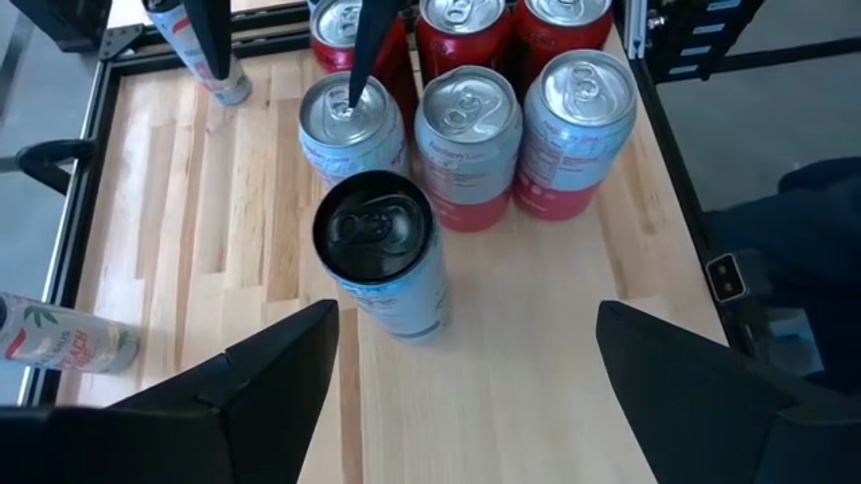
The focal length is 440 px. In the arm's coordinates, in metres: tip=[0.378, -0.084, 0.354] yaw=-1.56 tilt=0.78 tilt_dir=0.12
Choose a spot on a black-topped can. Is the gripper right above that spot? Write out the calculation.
Black-topped can: at (380, 249)
Where the gripper would land: (481, 400)
Error right in the image ≈ -0.039 m
Error up in the image ≈ 0.047 m
Image right, in the arm's axes = (cos(yaw), sin(yaw)) = (cos(-1.56), sin(-1.56)) = (0.011, -1.000)
Image up, in the arm's axes = (-sin(yaw), cos(yaw)) = (1.000, 0.011)
Move = error right * image right + error up * image up = -0.039 * (0.011, -1.000) + 0.047 * (1.000, 0.011) = (0.047, 0.040) m
Goal = tip + move = (0.378, -0.084) + (0.047, 0.040) = (0.425, -0.044) m
Distance to move = sqrt(0.047^2 + 0.040^2) = 0.062 m
Lined up (within 0.02 m)? 0.062 >= 0.02, so no
